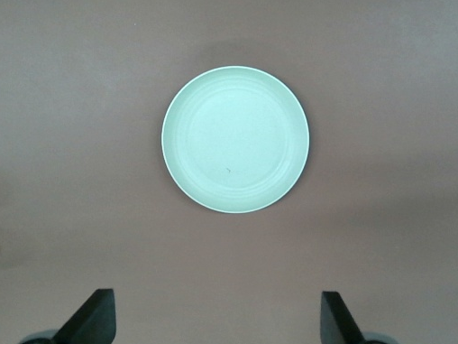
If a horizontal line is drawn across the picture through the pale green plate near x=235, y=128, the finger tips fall below it.
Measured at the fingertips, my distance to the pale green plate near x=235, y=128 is 0.408 m.
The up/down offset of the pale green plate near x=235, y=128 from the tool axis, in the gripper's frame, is 0.081 m up.
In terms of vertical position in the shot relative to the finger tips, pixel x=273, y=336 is further down.
